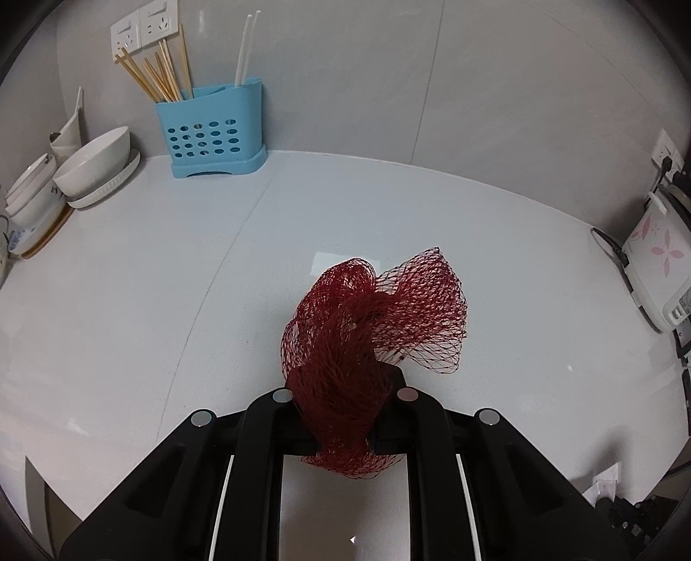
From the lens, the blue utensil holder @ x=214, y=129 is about 28.3 cm away.
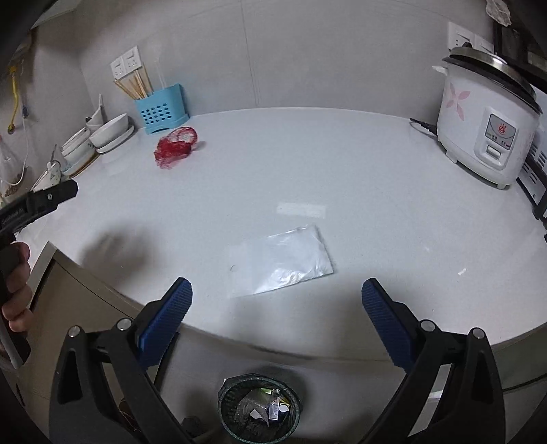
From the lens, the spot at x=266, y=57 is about 41.3 cm away.
